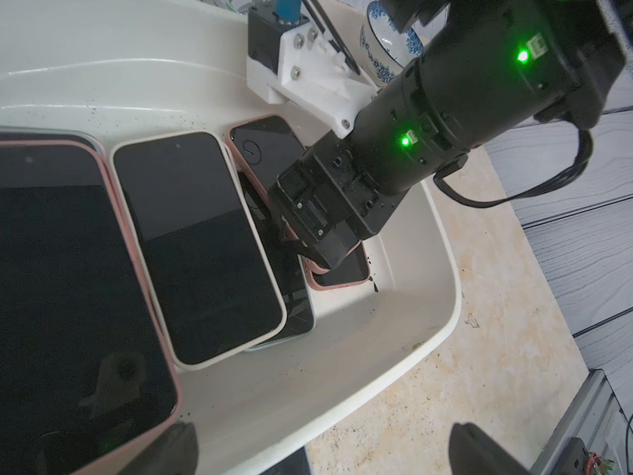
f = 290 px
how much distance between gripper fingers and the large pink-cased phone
133 mm
